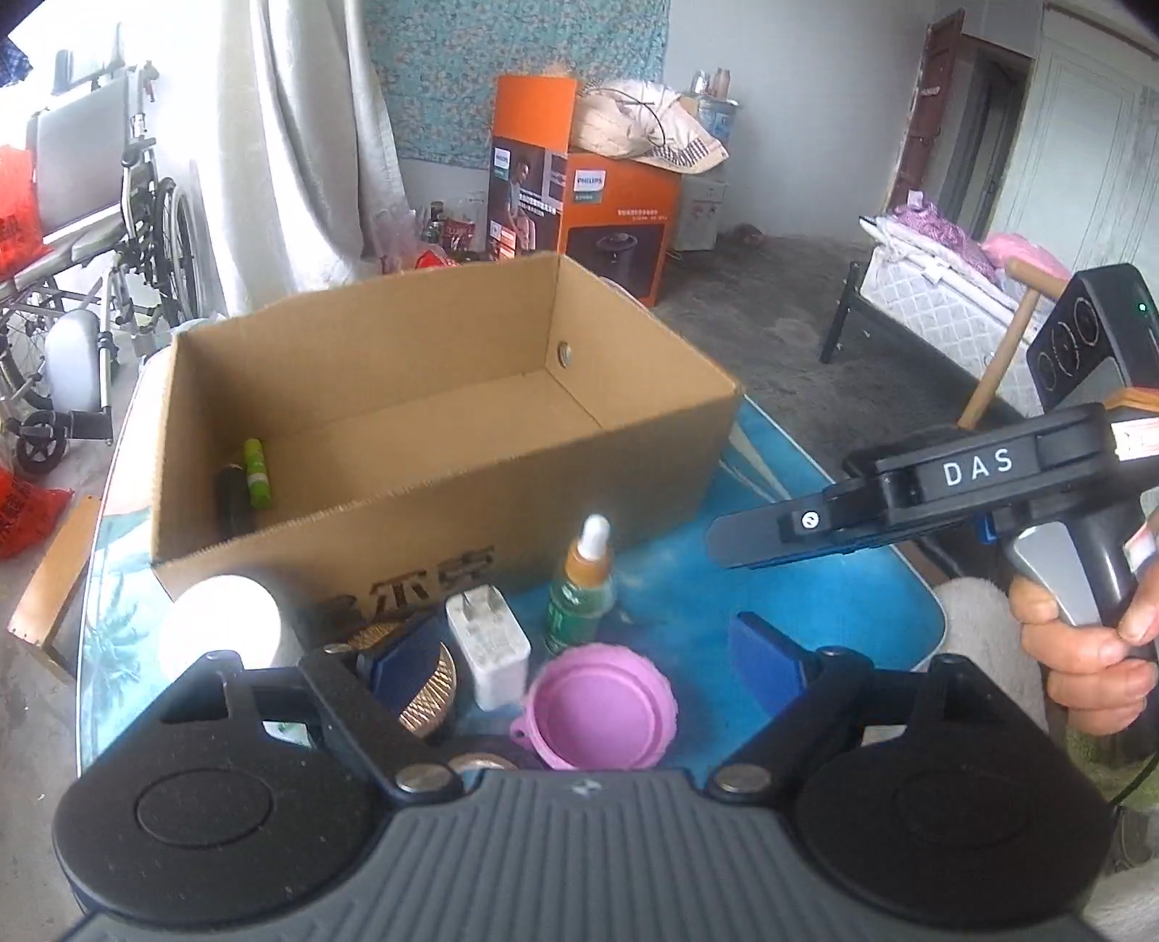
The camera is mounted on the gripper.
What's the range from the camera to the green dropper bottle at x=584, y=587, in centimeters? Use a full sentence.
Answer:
In camera coordinates, the green dropper bottle at x=584, y=587 has a depth of 25.1 cm.
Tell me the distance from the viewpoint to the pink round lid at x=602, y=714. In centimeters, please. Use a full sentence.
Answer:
The pink round lid at x=602, y=714 appears at a camera distance of 23.1 cm.
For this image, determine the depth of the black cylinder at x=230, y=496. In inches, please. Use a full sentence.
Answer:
The range from the camera to the black cylinder at x=230, y=496 is 12.2 in.
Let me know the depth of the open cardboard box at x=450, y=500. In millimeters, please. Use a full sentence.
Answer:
The open cardboard box at x=450, y=500 lies at roughly 236 mm from the camera.
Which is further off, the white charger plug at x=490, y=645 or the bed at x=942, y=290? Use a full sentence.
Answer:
As for the white charger plug at x=490, y=645 and the bed at x=942, y=290, the farther away is the bed.
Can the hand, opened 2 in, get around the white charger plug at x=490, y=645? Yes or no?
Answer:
Yes
